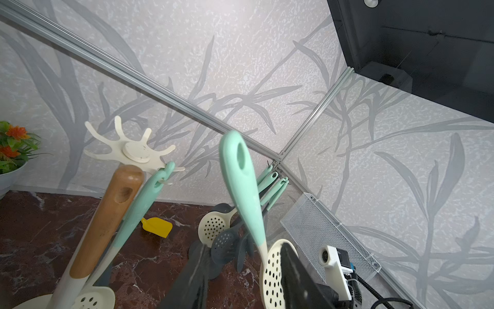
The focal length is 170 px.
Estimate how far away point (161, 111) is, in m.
0.55
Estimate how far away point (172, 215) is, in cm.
69.3
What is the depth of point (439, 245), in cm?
56.9
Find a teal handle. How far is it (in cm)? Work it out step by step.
Location: (143, 202)
Edges: (112, 246), (170, 161)
Span in the image = sqrt((170 - 112)^2 + (246 - 161)^2) = 103 px
Physical span: about 11.0 cm
Depth = focal length * physical span / span in the image = 170 * 11.0 / 103 = 18.2 cm
